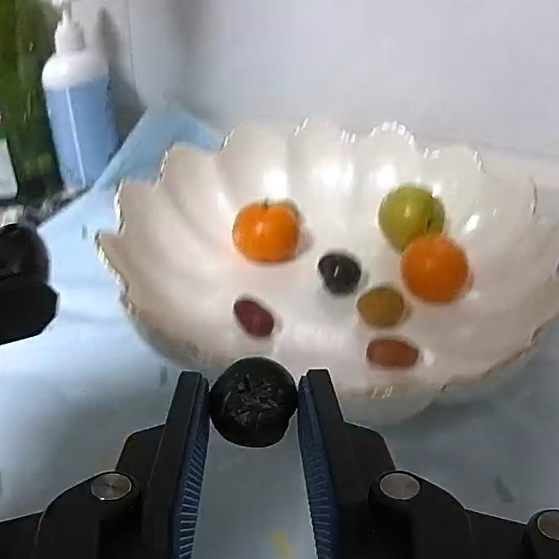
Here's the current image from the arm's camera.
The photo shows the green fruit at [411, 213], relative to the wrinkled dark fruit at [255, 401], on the right.
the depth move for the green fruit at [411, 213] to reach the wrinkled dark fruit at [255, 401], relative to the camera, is closer
